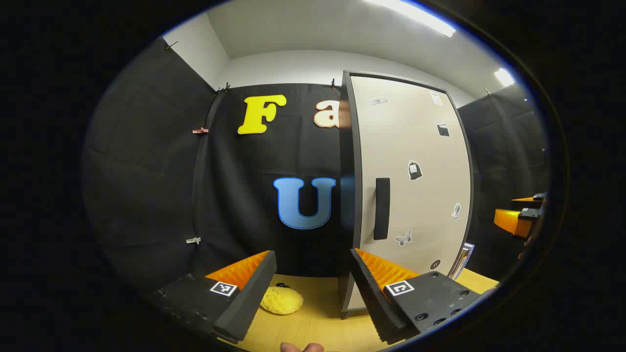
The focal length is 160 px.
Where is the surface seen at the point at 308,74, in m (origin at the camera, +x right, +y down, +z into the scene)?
(-0.028, -0.913, 0.964)

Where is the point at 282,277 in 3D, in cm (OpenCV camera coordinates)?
(-16.8, 64.6, 71.3)

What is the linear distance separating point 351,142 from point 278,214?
588mm

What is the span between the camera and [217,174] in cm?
76.7

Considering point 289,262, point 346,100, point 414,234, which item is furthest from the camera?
point 289,262

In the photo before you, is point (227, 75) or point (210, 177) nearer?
point (210, 177)

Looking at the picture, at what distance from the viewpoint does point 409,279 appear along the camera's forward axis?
6.6 cm

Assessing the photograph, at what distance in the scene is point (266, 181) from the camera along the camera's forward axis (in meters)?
0.79

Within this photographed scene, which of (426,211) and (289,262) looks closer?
(426,211)

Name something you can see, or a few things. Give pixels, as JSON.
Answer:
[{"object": "light wooden tabletop", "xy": [313, 322]}]

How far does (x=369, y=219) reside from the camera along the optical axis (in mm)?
316

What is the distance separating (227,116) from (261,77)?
481mm

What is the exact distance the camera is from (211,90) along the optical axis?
0.77 meters

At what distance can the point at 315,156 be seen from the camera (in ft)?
2.73

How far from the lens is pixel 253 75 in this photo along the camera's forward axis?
947 millimetres

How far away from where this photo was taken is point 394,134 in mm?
330

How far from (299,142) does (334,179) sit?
1.004ft

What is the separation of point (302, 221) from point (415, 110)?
28.53 inches
